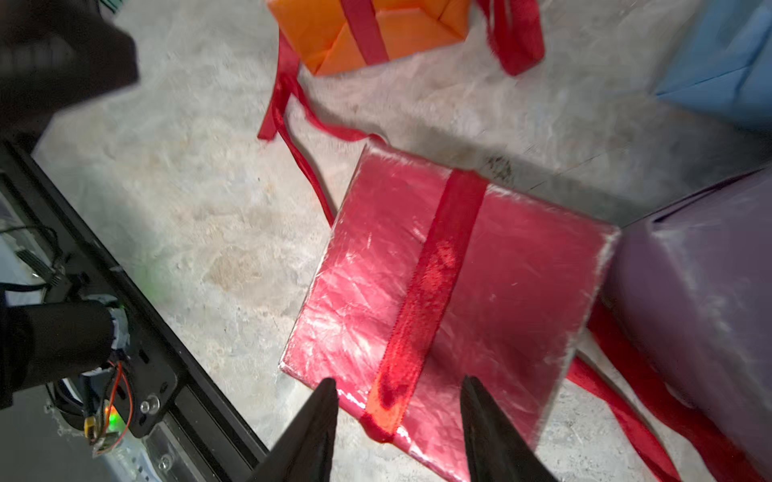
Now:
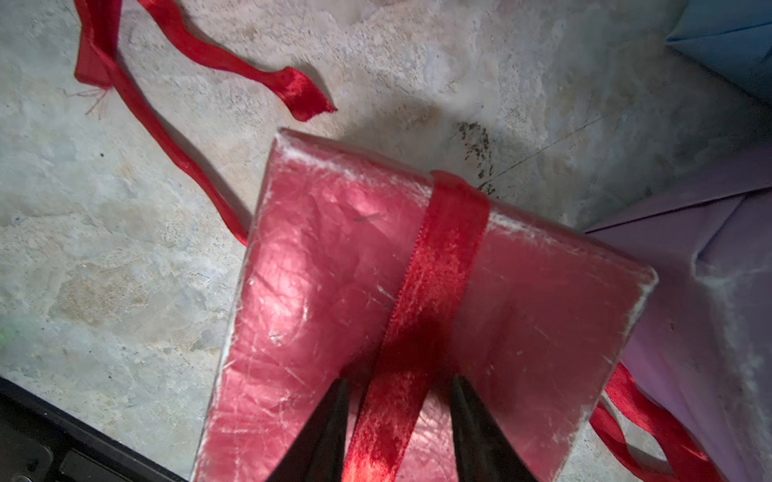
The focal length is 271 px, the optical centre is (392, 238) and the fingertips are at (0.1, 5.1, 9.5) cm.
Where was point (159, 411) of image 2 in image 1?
[249, 363]
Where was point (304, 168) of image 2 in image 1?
[379, 157]
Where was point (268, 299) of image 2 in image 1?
[347, 237]
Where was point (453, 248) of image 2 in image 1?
[464, 205]
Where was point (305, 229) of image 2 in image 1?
[376, 191]
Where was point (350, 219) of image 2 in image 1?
[402, 185]
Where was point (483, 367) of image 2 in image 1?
[487, 295]
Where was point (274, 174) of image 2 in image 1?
[363, 160]
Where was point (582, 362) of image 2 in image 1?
[564, 294]
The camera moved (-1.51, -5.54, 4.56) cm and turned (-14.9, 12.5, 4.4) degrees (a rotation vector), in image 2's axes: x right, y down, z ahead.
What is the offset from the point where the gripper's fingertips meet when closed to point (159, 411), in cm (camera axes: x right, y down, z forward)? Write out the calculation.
In image 1: (249, 363)
Lens distortion: small
Corrected for the turn = (249, 363) rotated by (14.9, -12.5, -4.4) degrees = (189, 310)
Disparity in y = 310 - 411 = -101 px
Pixels from centre = 310 - 238 = 72 px
Depth = (focal length * move down - pixels from centre * move ahead) / disparity = (271 * (-5.54) - 72 * 4.56) / (-101) = (-1501.34 - 328.32) / (-101) = -1829.66 / (-101) = 18.1 cm
Right of the camera: about -15.7 cm
Down from the camera: about 10.8 cm
From the fingertips = (right, down, depth) - fingertips = (-15.7, 10.8, 18.1) - (0.1, 5.1, 9.5) = (-15.8, 5.7, 8.6) cm
Would closing now pinch that exact spot? no
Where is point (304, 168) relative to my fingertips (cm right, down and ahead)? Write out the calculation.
In image 1: (379, 157)
Lens distortion: small
Corrected for the turn = (379, 157) rotated by (14.9, -12.5, -4.4) degrees = (302, 70)
Disparity in y = 70 - 168 = -98 px
Pixels from centre = 70 - 238 = -168 px
Depth = (focal length * move down - pixels from centre * move ahead) / disparity = (271 * (-5.54) - (-168) * 4.56) / (-98) = (-1501.34 - (-766.08)) / (-98) = -735.26 / (-98) = 7.5 cm
Right of the camera = (x - centre x) * depth / focal length = (304 - 392) * 7.5 / 271 = -2.4 cm
Down from the camera = (y - centre y) * depth / focal length = (168 - 238) * 7.5 / 271 = -1.9 cm
From the fingertips = (right, down, depth) - fingertips = (-2.4, -1.9, 7.5) - (0.1, 5.1, 9.5) = (-2.5, -7.0, -2.0) cm
Would closing now pinch that exact spot? no
